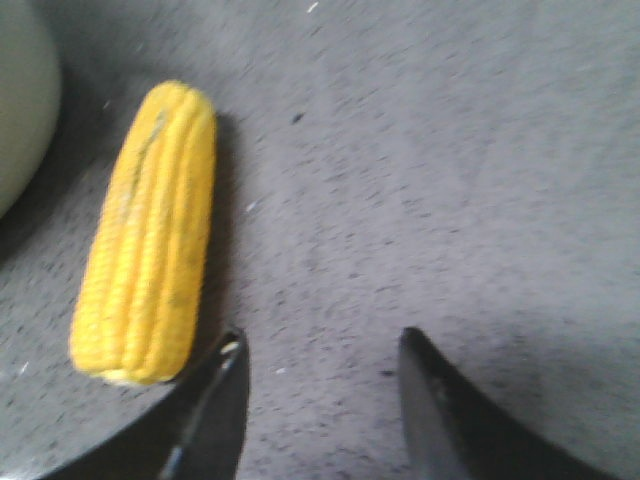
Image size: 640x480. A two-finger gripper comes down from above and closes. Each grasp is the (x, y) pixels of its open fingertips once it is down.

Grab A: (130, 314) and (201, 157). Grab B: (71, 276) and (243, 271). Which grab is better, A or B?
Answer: B

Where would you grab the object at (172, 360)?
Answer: [[93, 205], [246, 256]]

